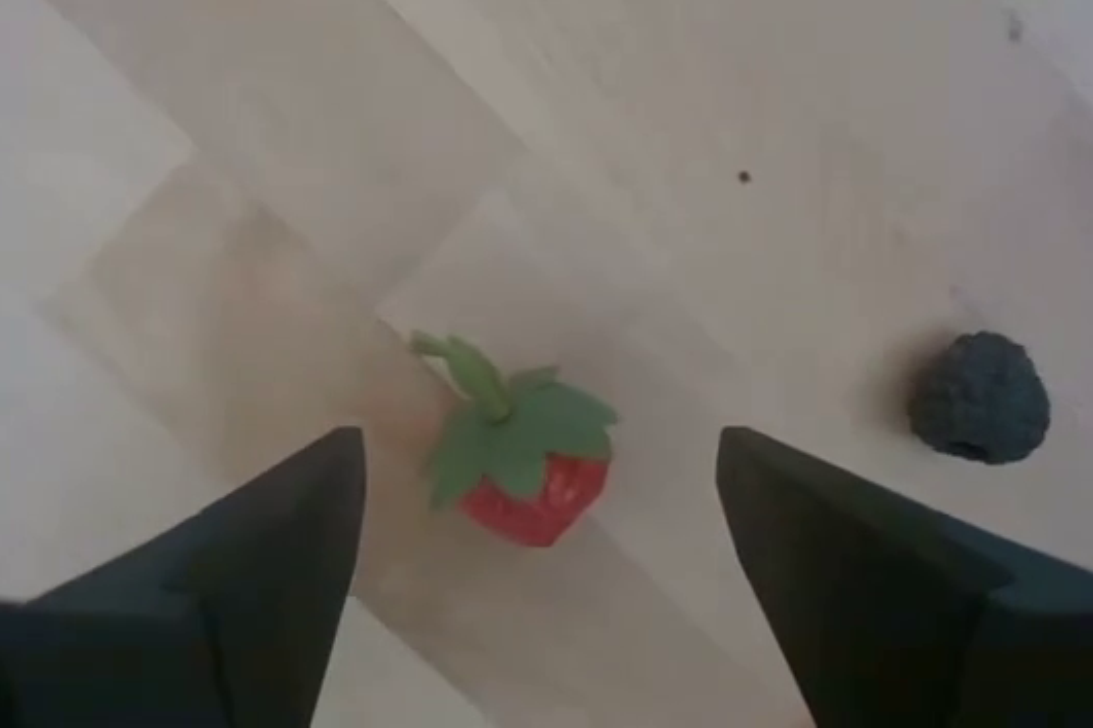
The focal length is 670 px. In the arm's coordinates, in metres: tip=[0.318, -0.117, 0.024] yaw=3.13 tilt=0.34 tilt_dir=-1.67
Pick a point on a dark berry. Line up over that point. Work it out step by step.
Dark berry: at (982, 395)
Going straight down, the gripper lands at: (546, 468)
Offset right in the image: about 0.095 m
Offset up in the image: about 0.010 m
Image right, in the arm's axes = (cos(yaw), sin(yaw)) = (cos(3.13), sin(3.13)) = (-1.000, 0.012)
Image up, in the arm's axes = (-sin(yaw), cos(yaw)) = (-0.012, -1.000)
Move = offset right * image right + offset up * image up = 0.095 * (-1.000, 0.012) + 0.010 * (-0.012, -1.000) = (-0.095, -0.009) m
Target = tip + move = (0.318, -0.117) + (-0.095, -0.009) = (0.223, -0.126) m
Distance to move = sqrt((-0.095)^2 + (-0.009)^2) = 0.095 m
Lined up before the move (within 0.02 m)? 0.095 >= 0.02, so no
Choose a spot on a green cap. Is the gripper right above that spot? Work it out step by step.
Green cap: at (527, 471)
Going straight down, the gripper lands at: (546, 468)
Offset right in the image: about -0.003 m
Offset up in the image: about 0.000 m
Image right, in the arm's axes = (cos(yaw), sin(yaw)) = (cos(3.13), sin(3.13)) = (-1.000, 0.012)
Image up, in the arm's axes = (-sin(yaw), cos(yaw)) = (-0.012, -1.000)
Move = offset right * image right + offset up * image up = -0.003 * (-1.000, 0.012) + 0.000 * (-0.012, -1.000) = (0.003, 0.000) m
Target = tip + move = (0.318, -0.117) + (0.003, 0.000) = (0.321, -0.117) m
Distance to move = sqrt(0.003^2 + 0.000^2) = 0.003 m
Lined up (within 0.02 m)? 0.003 < 0.02, so yes
